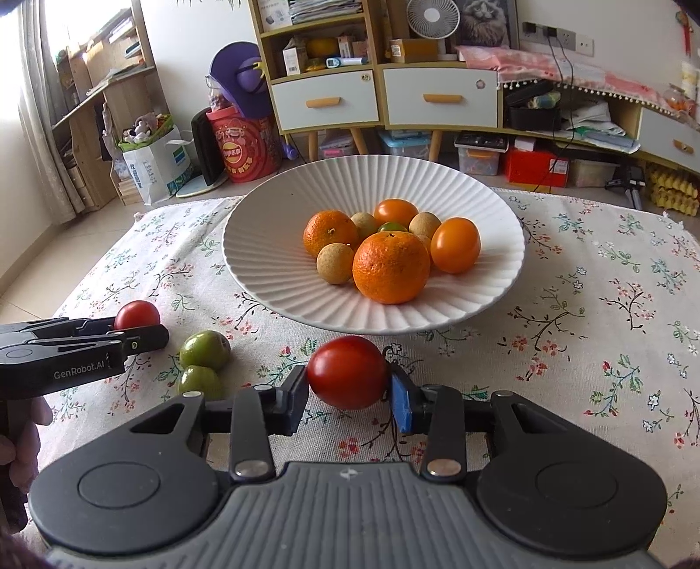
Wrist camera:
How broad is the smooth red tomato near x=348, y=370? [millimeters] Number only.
32

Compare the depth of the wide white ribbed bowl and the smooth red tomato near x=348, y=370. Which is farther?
wide white ribbed bowl

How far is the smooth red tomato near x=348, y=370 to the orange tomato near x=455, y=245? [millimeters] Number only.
102

